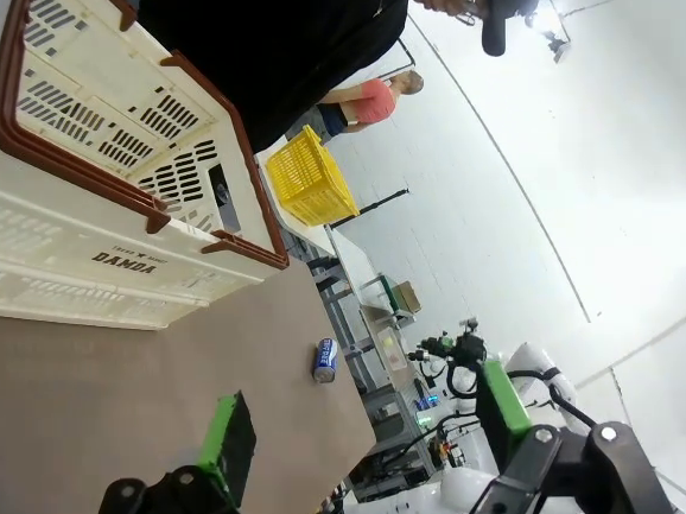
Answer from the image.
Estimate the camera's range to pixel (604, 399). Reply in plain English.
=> 3.65 metres.
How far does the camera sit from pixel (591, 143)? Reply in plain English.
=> The camera is 3.65 metres from pixel (591, 143).
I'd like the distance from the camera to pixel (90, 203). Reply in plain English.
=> Around 0.24 metres.
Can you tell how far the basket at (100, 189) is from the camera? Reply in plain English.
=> I'd estimate 0.23 metres.
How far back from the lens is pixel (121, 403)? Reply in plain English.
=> 0.45 metres or so.
